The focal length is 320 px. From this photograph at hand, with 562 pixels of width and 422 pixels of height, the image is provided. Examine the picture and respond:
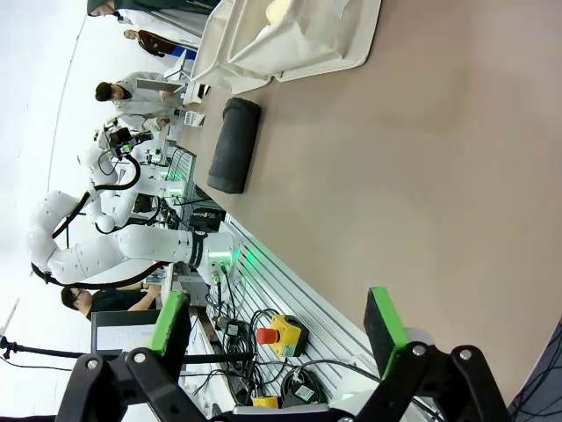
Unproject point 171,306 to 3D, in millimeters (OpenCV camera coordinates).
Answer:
(-46, 37, 124)

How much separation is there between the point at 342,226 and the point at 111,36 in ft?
21.34

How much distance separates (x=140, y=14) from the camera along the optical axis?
1680 millimetres

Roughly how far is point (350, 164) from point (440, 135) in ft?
0.45

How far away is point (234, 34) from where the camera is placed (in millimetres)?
556

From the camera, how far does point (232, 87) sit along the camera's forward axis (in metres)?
0.81

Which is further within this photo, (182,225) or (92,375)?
(182,225)

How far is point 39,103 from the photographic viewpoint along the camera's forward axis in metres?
4.25

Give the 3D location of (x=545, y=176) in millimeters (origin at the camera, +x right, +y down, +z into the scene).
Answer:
(211, -33, 190)

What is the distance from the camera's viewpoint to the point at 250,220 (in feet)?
2.17

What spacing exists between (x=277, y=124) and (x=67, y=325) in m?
4.59

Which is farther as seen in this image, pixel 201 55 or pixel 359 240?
pixel 201 55

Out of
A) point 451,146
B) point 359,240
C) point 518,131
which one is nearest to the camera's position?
point 518,131

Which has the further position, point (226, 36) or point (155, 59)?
point (155, 59)

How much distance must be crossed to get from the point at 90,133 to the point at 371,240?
590.0 centimetres

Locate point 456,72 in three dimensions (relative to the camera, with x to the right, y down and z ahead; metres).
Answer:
(0.180, -0.150, 0.270)

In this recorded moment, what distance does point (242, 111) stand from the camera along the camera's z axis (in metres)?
0.65

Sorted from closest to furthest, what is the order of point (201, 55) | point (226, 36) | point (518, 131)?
1. point (518, 131)
2. point (226, 36)
3. point (201, 55)

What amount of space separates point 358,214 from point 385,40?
0.780 feet

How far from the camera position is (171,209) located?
7.330 feet

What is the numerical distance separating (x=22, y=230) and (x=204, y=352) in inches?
207.59

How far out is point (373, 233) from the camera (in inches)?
14.11

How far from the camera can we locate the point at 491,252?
23.0 centimetres
